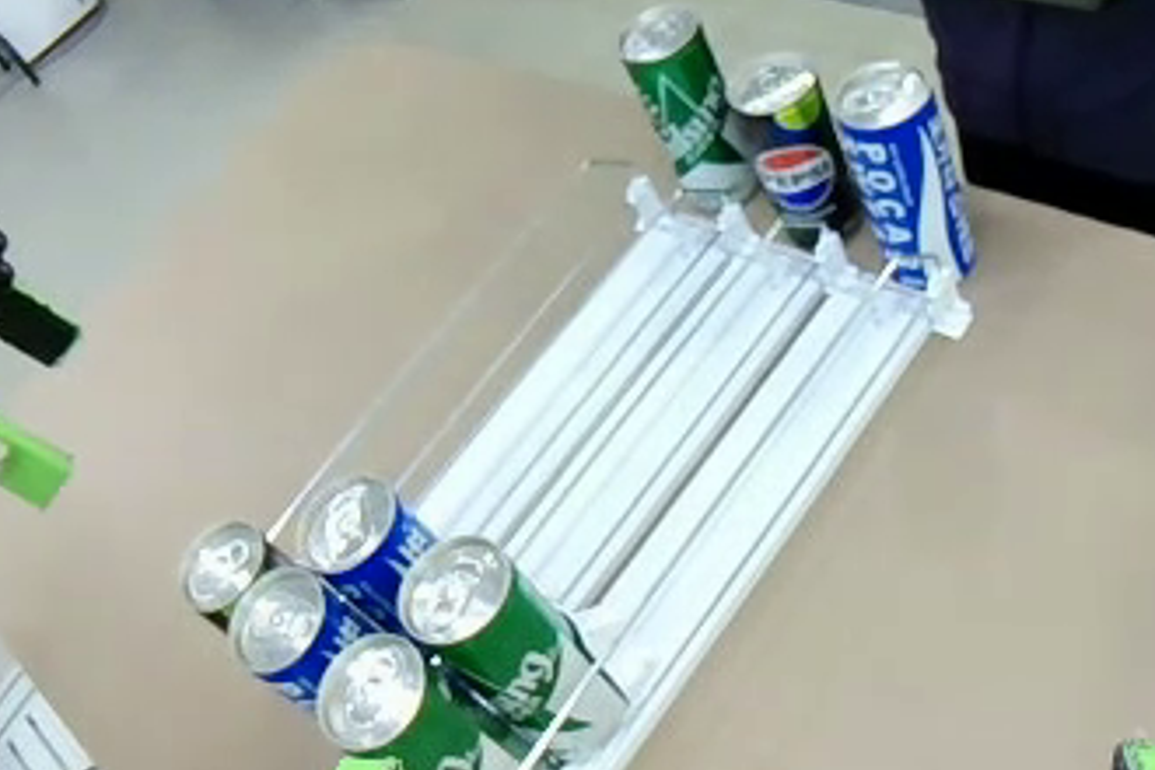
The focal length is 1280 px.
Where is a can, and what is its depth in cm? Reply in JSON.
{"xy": [883, 117], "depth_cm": 61.2}
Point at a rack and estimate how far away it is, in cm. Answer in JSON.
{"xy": [673, 383], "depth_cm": 77.8}
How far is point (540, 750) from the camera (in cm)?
57.4
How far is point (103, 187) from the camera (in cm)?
270.2
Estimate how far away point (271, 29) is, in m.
2.816
